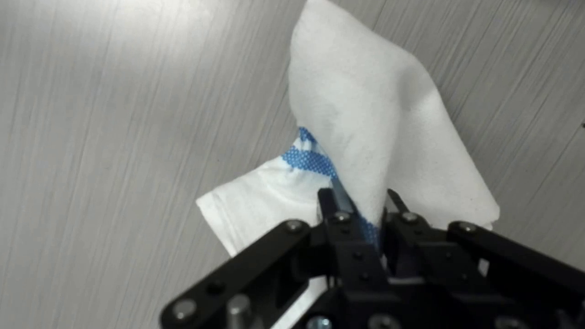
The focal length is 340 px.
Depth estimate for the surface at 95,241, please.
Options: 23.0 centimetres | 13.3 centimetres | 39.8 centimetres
23.0 centimetres
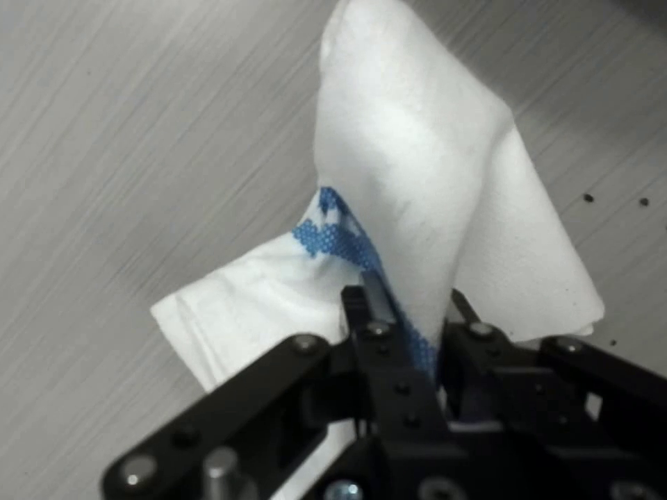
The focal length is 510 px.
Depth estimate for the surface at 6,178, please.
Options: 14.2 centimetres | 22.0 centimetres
22.0 centimetres
